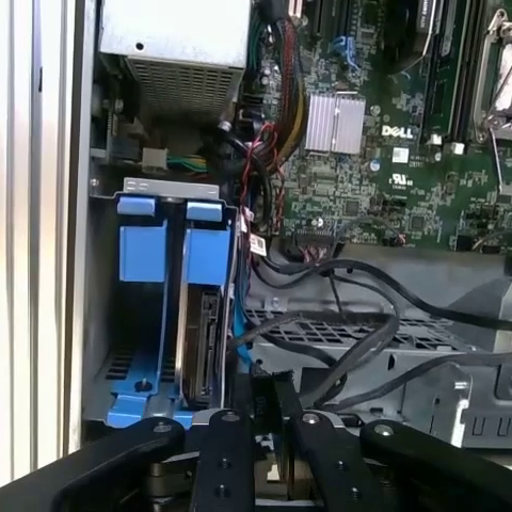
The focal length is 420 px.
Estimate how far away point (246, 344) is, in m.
0.270
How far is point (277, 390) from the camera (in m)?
0.134
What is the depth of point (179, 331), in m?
0.213
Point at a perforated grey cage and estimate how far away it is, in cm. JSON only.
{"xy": [181, 47], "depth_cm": 17.7}
